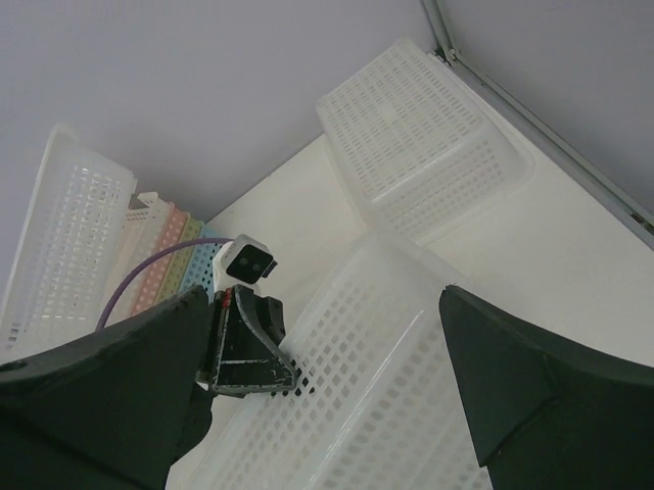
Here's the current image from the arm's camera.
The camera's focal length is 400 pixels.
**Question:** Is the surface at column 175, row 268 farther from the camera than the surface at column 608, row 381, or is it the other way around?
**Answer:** The surface at column 175, row 268

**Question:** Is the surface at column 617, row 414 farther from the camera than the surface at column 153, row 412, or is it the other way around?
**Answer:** The surface at column 153, row 412

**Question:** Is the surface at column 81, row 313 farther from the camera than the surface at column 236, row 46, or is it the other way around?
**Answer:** The surface at column 236, row 46

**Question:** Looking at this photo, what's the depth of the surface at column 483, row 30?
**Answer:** 58.3 cm

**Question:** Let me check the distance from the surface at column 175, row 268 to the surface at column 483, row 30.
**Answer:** 62.9 cm

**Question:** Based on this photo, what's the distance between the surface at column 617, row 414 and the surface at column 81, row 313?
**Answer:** 62.9 cm

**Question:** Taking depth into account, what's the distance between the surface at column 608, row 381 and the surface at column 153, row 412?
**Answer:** 10.1 cm

